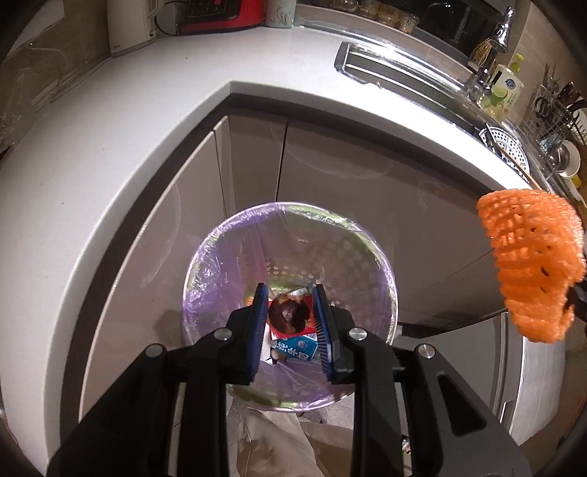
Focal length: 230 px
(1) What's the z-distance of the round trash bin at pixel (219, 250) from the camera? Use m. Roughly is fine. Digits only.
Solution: 0.28
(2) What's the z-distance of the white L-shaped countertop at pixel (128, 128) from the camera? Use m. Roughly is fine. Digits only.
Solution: 0.15
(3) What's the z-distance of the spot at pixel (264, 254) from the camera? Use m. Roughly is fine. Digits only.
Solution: 0.37
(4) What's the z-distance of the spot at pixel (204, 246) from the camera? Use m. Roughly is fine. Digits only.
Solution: 0.27
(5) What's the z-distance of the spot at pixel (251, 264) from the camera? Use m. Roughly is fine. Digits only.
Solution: 0.36
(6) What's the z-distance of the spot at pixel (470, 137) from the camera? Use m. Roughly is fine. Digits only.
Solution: 0.24
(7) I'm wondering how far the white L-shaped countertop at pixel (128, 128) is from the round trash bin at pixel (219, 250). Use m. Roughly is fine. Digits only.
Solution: 0.18
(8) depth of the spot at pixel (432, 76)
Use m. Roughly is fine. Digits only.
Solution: 0.45
